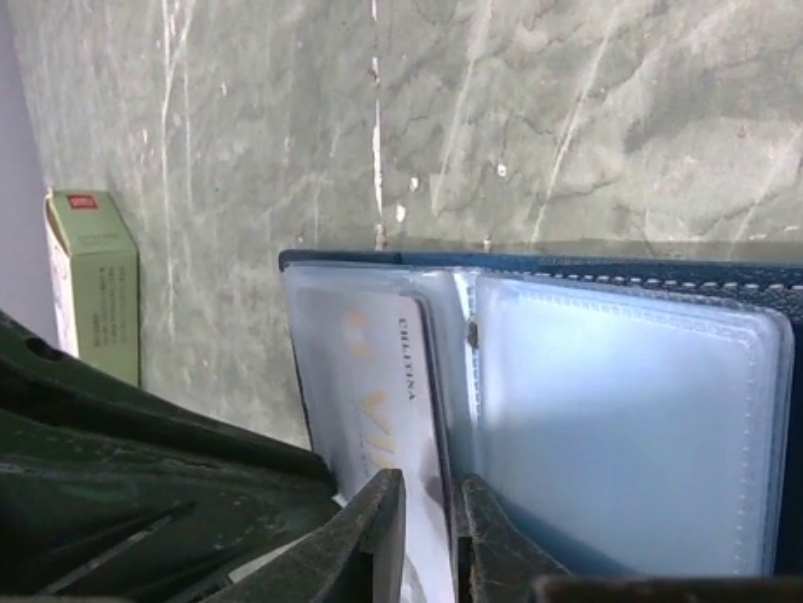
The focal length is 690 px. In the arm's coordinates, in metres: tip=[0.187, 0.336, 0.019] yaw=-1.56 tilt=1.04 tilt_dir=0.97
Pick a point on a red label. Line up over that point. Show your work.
Red label: pixel (82, 203)
Spot straight below the gripper: (441, 480)
Error right in the picture ≈ -0.305 m
Error up in the picture ≈ 0.038 m
Picture right, in the arm's axes = (cos(yaw), sin(yaw)) = (cos(-1.56), sin(-1.56)) = (0.011, -1.000)
Picture up, in the arm's axes = (-sin(yaw), cos(yaw)) = (1.000, 0.011)
Move = error right × picture right + error up × picture up = -0.305 × (0.011, -1.000) + 0.038 × (1.000, 0.011) = (0.035, 0.305) m
Goal = tip + move = (0.187, 0.336) + (0.035, 0.305) = (0.222, 0.641) m
Distance to move = √(0.035² + 0.305²) = 0.307 m
Already lined up (within 0.02 m)? 0.307 ≥ 0.02, so no
